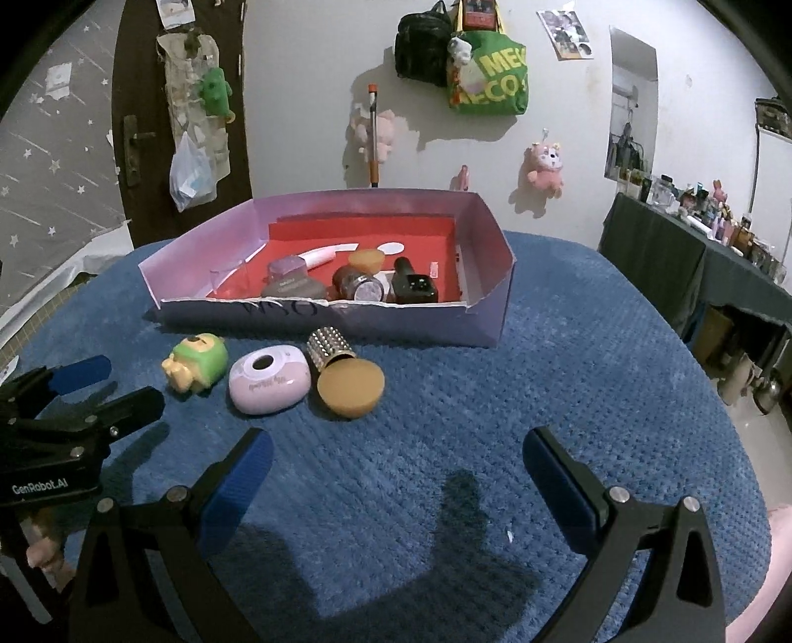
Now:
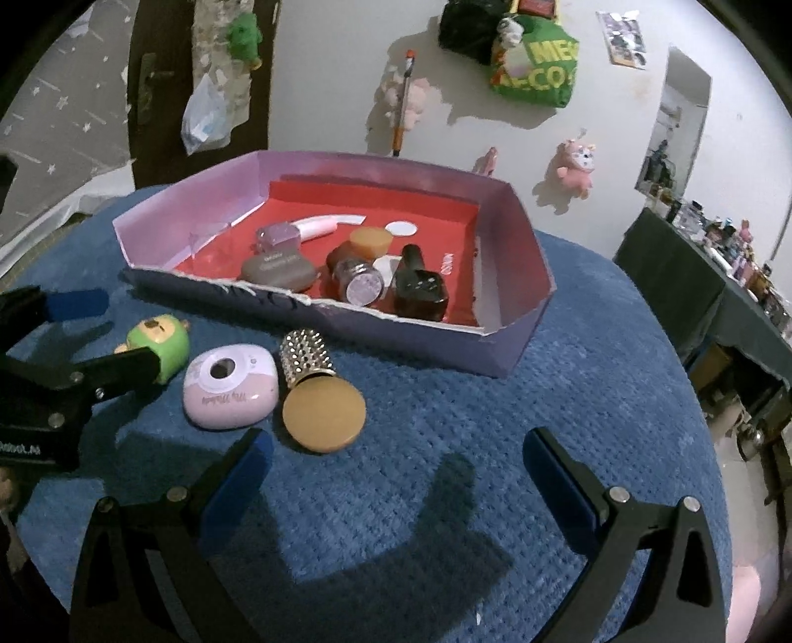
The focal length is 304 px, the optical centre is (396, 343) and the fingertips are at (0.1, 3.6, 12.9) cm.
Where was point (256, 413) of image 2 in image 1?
[295, 393]
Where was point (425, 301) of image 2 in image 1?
[419, 296]
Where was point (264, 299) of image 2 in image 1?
[289, 309]
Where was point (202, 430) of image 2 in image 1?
[248, 418]
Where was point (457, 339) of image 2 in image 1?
[448, 316]
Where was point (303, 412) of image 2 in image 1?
[334, 385]
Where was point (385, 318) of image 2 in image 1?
[389, 307]
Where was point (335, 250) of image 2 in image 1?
[338, 270]
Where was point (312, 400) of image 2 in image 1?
[339, 378]
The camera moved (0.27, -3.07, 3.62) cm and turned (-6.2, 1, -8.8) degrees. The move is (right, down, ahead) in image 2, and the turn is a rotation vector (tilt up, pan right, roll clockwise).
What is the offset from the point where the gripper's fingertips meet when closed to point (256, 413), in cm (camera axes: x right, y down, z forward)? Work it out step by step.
In image 1: (295, 393)
Lens distortion: too large to triangulate
Estimated depth ≈ 12.6 cm
Right of the camera ≈ -6.4 cm
Down from the camera ≈ 3.2 cm
Offset = (right, down, depth) - fingertips = (-6.4, 3.2, 12.6) - (0.1, 3.6, 12.9) = (-6.5, -0.4, -0.3) cm
Between the fingers? no
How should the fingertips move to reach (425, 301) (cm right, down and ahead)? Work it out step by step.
In image 1: (419, 296)
Lens distortion: small
With the camera's turn undone = (419, 296) rotated by (6.2, -1, 8.8) degrees = (424, 266)
Parallax in y = 266 - 301 = -35 px
Pixels from centre = 266 - 343 = -77 px
Depth = (focal length * move down - pixels from centre * move ahead) / parallax = (304 * (-3.07) - (-77) * 3.62) / (-35) = (-933.28 - (-278.74)) / (-35) = -654.54 / (-35) = 18.7 cm
Right of the camera = (x - centre x) * depth / focal length = (425 - 396) * 18.7 / 304 = 1.8 cm
Down from the camera = (y - centre y) * depth / focal length = (301 - 343) * 18.7 / 304 = -2.6 cm
Offset = (right, down, depth) - fingertips = (1.8, -2.6, 18.7) - (0.1, 3.6, 12.9) = (1.7, -6.2, 5.8) cm
Between the fingers? no
